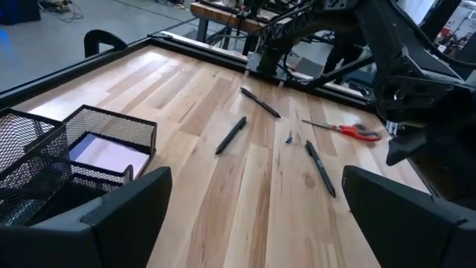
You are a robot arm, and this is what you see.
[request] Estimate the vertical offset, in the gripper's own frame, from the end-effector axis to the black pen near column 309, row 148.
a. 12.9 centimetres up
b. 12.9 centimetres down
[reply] b. 12.9 centimetres down
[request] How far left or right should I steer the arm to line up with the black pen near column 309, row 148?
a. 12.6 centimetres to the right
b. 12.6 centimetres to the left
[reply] a. 12.6 centimetres to the right
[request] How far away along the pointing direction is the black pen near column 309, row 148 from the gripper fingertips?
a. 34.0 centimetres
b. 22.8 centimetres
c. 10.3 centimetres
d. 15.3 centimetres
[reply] a. 34.0 centimetres
